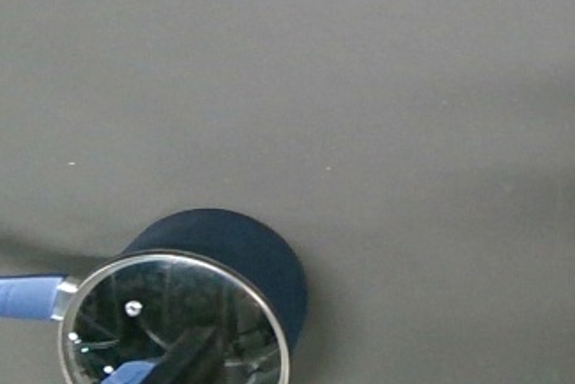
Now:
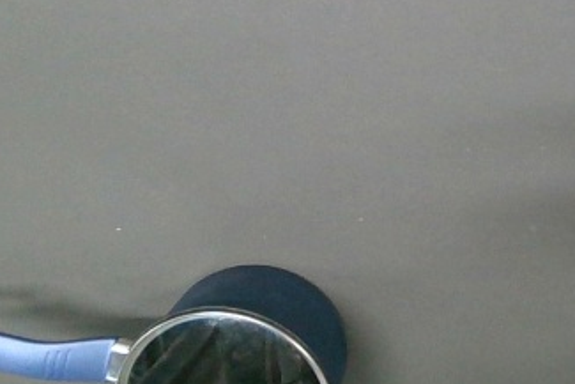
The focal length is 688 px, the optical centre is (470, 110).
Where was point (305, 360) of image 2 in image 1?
[262, 310]
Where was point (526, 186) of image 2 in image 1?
[502, 145]
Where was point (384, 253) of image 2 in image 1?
[351, 205]
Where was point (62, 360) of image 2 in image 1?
[4, 295]
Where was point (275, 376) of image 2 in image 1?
[230, 324]
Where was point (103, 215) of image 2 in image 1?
[56, 147]
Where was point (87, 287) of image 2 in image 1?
[37, 222]
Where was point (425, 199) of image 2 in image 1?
[396, 151]
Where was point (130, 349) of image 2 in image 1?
[77, 288]
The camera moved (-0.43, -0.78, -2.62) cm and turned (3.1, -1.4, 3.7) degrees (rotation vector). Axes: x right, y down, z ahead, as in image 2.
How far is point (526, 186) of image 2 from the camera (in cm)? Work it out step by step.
In image 1: (502, 145)
Lens distortion: small
Corrected for the turn = (502, 145) rotated by (-3.1, 1.4, -3.7) degrees = (522, 180)
Disparity in y = 180 - 186 = -6 px, too small to triangulate
Depth ≈ 56.7 cm
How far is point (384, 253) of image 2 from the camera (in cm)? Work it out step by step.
In image 1: (351, 205)
Lens distortion: small
Corrected for the turn = (351, 205) rotated by (-3.1, 1.4, -3.7) degrees = (375, 250)
Disparity in x = 375 - 384 = -9 px, too small to triangulate
Depth ≈ 58.4 cm
